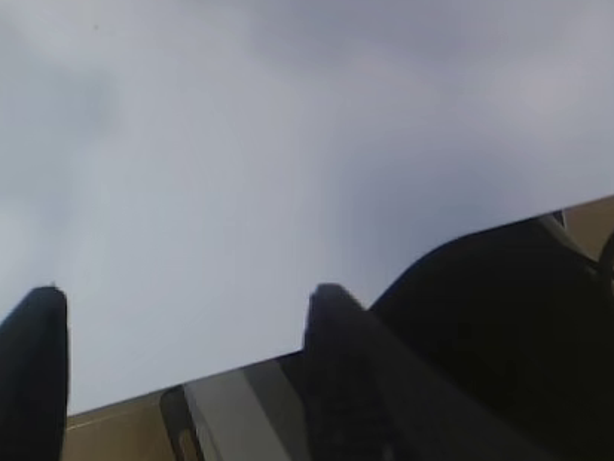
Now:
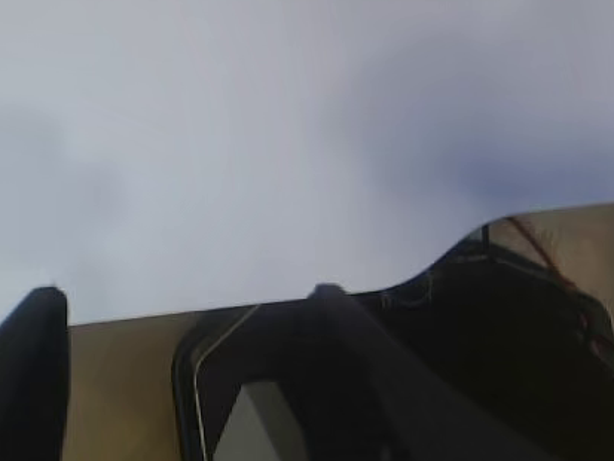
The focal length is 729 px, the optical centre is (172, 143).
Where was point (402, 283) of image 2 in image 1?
hidden
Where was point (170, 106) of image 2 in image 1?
[21, 178]
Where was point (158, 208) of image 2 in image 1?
hidden
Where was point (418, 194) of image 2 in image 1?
[333, 230]
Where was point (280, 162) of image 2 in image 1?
[167, 222]
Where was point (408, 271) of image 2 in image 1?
hidden
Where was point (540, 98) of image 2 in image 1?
[464, 95]
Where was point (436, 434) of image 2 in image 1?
on the gripper
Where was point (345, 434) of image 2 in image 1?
on the gripper
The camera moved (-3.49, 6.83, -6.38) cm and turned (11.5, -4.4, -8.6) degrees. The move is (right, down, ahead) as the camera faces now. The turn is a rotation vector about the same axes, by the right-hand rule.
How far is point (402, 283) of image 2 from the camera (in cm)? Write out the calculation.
In image 1: hidden, so can't triangulate
Depth by eye ≈ 30.0 cm
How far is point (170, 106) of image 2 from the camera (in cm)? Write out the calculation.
In image 1: (21, 178)
Lens distortion: small
Corrected for the turn = (21, 178) rotated by (-11.5, 4.4, 8.6) degrees = (61, 307)
Disparity in y = 307 - 106 = 201 px
Pixels from centre = 307 - 143 = 164 px
Depth = (focal length * move down - pixels from centre * move ahead) / disparity = (729 * 6.83 - 164 * (-6.38)) / 201 = (4979.07 - (-1046.32)) / 201 = 6025.39 / 201 = 30.0 cm
